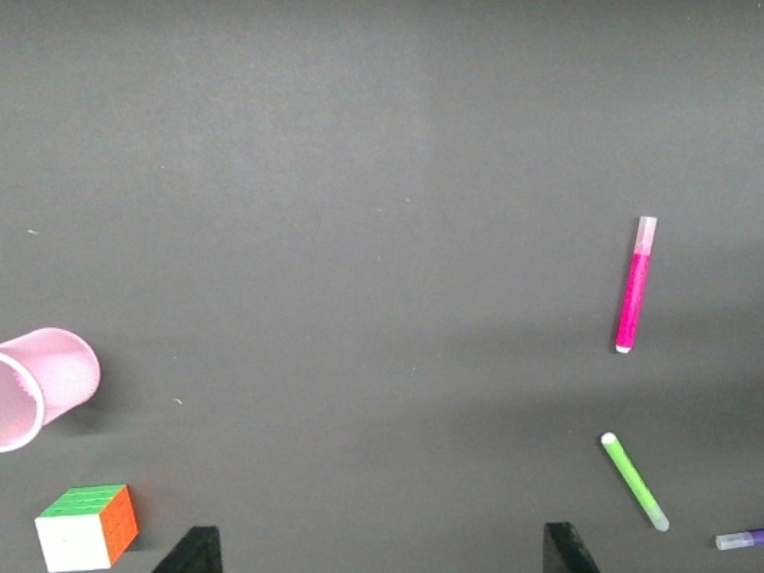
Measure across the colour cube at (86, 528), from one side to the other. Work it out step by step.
True size ≈ 8.3 cm
Edges: (82, 487), (91, 568)
Size in the image = √((91 - 82)² + (568 - 487)²) = 81 px
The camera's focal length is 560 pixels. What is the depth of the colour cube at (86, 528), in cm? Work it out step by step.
Distance from the camera = focal length × true size / size in the image = 560 × 8.3 / 81 = 57.4 cm
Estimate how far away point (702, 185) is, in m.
0.517
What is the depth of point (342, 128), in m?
0.497
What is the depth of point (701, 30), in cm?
48.3
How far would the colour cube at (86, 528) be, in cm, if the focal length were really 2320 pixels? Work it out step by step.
Distance from the camera = focal length × true size / size in the image = 2320 × 8.3 / 81 = 237.7 cm
